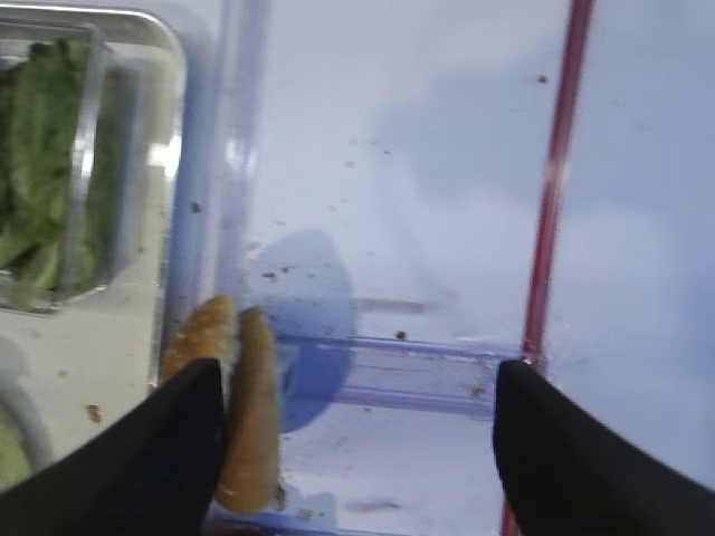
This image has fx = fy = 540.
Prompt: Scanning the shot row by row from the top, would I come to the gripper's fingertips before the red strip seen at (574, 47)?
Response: no

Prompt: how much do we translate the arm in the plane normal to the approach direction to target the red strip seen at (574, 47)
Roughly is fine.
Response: 11 centimetres to the right, 7 centimetres up

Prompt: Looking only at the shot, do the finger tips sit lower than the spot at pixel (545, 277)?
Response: yes

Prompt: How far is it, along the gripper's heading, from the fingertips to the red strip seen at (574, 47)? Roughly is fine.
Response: 20 centimetres

